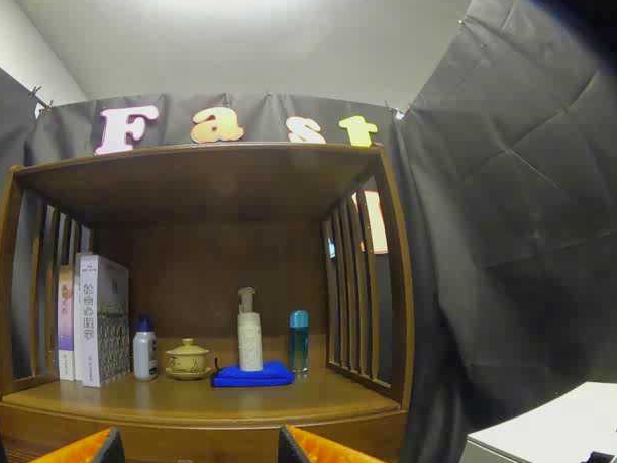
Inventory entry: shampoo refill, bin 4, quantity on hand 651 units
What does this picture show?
A wooden shelf holds books, bottles, a lidded cup and a folded cloth, with colorful letters on a dark backdrop behind it and gripper tips at the bottom.
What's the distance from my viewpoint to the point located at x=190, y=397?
38.7 centimetres
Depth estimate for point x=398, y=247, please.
41.7 centimetres
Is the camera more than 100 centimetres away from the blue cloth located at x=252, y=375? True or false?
false
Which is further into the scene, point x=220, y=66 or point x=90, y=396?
point x=220, y=66
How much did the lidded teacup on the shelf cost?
Can't tell from the photo.
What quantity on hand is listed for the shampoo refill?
651 units
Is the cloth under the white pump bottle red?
No, the cloth under the pump bottle is blue.
